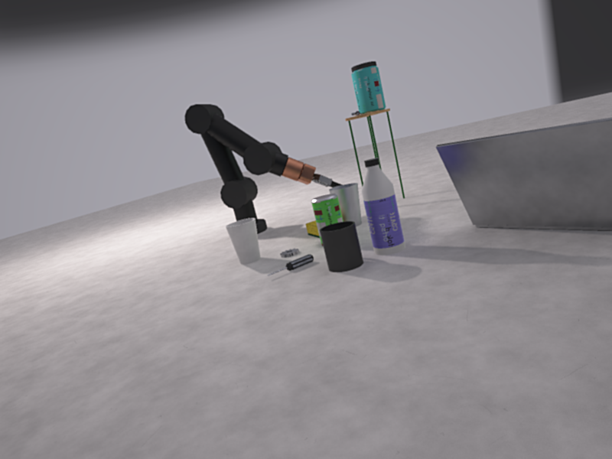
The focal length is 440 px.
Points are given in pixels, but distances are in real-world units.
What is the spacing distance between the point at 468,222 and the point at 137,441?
0.808 m

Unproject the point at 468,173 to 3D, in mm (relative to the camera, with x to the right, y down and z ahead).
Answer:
(318, -110, 868)

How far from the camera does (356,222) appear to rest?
1241 millimetres

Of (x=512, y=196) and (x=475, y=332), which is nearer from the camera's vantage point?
(x=475, y=332)

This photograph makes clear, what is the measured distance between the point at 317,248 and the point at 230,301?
314 millimetres

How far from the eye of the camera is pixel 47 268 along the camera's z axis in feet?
6.110

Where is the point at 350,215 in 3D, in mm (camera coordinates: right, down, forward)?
(124, -39, 1232)

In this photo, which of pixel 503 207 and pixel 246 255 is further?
pixel 246 255

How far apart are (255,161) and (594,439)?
3.683 feet

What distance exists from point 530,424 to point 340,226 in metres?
0.595

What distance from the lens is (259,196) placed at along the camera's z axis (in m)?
2.635

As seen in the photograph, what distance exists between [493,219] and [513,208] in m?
0.062

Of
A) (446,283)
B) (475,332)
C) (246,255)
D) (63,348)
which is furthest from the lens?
(246,255)

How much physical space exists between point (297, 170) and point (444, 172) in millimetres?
773

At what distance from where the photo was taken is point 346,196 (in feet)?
3.986

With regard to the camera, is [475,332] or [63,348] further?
[63,348]

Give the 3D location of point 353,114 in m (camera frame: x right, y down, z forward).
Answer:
(0.147, -0.354, 1.361)

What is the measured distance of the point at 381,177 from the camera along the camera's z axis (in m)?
0.895

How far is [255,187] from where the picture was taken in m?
1.523

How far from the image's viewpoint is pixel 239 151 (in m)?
1.378

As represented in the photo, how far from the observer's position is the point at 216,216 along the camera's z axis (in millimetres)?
2203

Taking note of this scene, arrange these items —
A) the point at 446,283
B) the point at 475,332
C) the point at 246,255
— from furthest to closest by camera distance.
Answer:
the point at 246,255 → the point at 446,283 → the point at 475,332

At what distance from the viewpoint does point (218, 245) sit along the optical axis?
1.460 m
